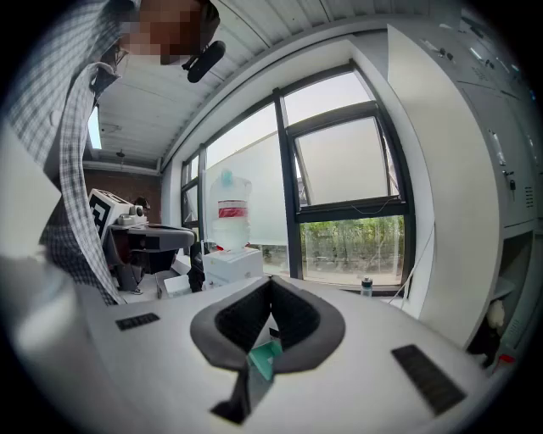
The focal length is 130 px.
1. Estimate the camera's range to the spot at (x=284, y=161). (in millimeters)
Its depth is about 1097 mm.
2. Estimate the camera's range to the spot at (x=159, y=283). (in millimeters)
Its depth is about 1681 mm.
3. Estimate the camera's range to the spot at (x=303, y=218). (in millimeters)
Its depth is about 1062 mm.
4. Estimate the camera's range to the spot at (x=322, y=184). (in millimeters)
Its depth is about 1112 mm.
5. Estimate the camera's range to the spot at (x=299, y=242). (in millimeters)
Its depth is about 1122 mm.
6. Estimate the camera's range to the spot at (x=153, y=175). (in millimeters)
Its depth is about 2649 mm.
